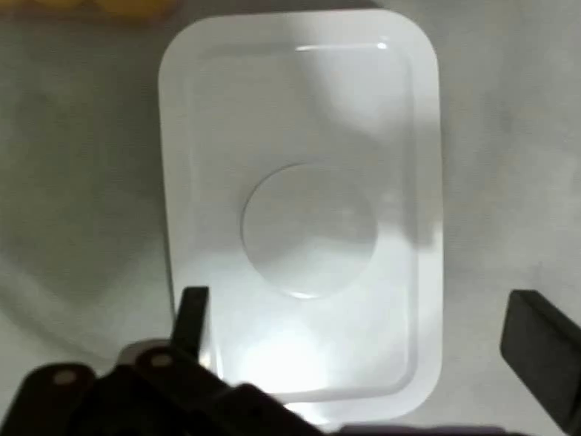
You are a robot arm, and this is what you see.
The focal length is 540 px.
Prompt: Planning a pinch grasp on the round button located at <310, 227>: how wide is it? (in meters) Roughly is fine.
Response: About 0.06 meters.

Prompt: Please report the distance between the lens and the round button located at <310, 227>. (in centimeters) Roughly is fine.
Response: About 24 centimeters.

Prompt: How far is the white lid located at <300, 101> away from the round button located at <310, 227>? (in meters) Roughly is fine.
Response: About 0.06 meters.

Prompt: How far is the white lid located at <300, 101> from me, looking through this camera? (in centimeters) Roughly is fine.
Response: About 24 centimeters.

